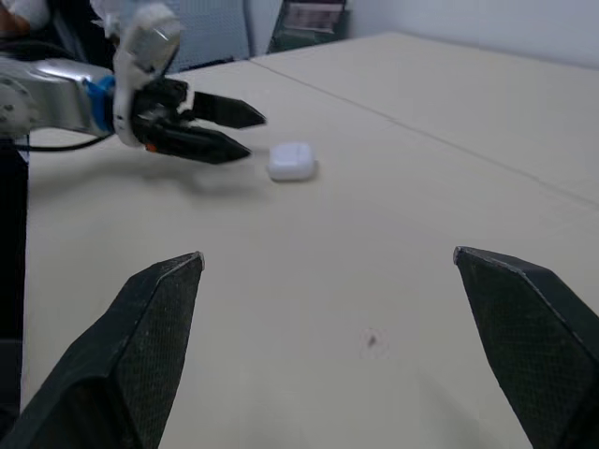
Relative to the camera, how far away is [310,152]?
1.104 feet

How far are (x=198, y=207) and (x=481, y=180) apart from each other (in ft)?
0.779

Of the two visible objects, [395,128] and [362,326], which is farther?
[395,128]

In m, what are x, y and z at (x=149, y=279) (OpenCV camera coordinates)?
(-0.032, 0.011, 0.077)

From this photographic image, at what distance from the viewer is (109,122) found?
323mm

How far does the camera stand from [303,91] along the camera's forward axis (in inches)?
20.73

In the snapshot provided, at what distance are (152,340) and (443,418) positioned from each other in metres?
0.114

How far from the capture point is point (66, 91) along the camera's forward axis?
30.5cm

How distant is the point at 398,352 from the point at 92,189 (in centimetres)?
29.4

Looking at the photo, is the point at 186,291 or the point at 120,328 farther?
the point at 186,291

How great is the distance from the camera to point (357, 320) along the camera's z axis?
0.663 ft

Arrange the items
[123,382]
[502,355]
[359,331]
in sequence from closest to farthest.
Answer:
[123,382] → [502,355] → [359,331]

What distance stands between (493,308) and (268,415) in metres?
0.114

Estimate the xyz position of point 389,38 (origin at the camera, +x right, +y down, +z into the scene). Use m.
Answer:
(0.187, -0.397, 0.768)

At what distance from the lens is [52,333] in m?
0.208

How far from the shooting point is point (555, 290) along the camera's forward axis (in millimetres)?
69

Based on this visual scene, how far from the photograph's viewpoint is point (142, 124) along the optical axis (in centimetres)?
30.3

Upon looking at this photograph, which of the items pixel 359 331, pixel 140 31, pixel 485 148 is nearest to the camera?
pixel 359 331

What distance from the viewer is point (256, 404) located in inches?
6.40

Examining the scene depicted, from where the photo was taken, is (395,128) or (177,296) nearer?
(177,296)

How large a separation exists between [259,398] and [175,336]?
0.101 meters

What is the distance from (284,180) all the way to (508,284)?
0.861 feet

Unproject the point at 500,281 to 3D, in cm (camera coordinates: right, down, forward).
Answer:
(4.4, 1.2, 8.1)
